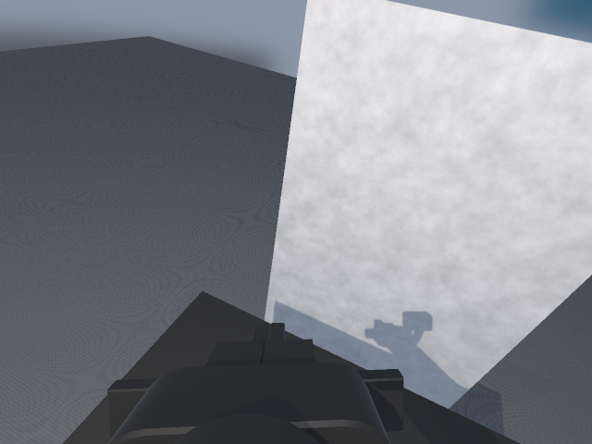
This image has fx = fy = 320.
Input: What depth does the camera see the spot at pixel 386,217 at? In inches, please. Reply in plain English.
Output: The spot at pixel 386,217 is at a depth of 26in.
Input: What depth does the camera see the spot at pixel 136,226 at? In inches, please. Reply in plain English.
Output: The spot at pixel 136,226 is at a depth of 69in.
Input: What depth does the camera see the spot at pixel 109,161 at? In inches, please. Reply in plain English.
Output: The spot at pixel 109,161 is at a depth of 87in.
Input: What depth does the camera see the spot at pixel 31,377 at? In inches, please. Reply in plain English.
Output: The spot at pixel 31,377 is at a depth of 43in.
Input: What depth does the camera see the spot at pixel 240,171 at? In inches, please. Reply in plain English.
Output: The spot at pixel 240,171 is at a depth of 92in.
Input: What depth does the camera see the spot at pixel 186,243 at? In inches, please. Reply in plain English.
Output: The spot at pixel 186,243 is at a depth of 67in.
